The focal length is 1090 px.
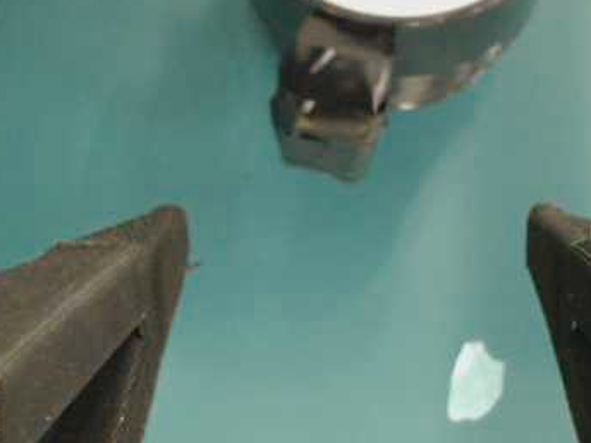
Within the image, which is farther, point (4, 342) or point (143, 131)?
point (143, 131)

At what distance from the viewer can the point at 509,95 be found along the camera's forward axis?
0.263 meters

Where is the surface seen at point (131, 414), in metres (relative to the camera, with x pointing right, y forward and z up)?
(-0.020, 0.139, -0.024)

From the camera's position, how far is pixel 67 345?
111mm

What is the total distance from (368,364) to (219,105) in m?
0.072

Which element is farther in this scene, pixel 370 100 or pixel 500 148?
pixel 500 148

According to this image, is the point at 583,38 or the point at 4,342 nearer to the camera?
the point at 4,342

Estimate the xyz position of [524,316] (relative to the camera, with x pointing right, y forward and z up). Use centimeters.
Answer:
(5.3, 25.2, -2.2)

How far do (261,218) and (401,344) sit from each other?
0.144ft

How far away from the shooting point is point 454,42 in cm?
21.7

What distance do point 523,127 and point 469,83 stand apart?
18 millimetres

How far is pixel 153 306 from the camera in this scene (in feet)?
0.480

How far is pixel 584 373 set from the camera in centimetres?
14.1

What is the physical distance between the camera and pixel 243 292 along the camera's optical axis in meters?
0.257

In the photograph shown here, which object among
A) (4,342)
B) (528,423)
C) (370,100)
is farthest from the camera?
(528,423)

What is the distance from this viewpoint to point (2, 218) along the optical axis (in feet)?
0.864

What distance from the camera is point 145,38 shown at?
10.64 inches

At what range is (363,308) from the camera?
254 millimetres

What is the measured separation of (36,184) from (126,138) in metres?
0.024

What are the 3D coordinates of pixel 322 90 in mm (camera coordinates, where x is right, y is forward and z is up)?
(5, 194, 23)

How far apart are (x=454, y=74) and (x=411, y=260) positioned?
1.78 inches

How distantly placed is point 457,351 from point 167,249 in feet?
0.382

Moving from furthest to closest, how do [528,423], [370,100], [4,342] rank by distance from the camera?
[528,423] → [370,100] → [4,342]
